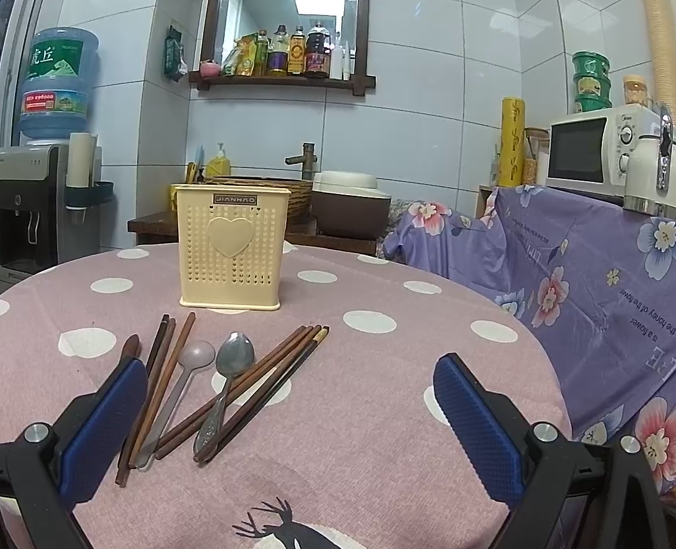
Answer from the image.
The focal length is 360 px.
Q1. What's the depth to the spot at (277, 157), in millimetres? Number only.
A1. 1396

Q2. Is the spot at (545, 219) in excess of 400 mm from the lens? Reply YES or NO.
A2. YES

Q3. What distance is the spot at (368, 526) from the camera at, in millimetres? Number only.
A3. 166

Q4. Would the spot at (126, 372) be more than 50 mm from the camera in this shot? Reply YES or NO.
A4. YES

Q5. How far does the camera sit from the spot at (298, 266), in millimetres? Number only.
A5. 673

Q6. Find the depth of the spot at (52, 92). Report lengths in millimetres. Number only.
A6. 716

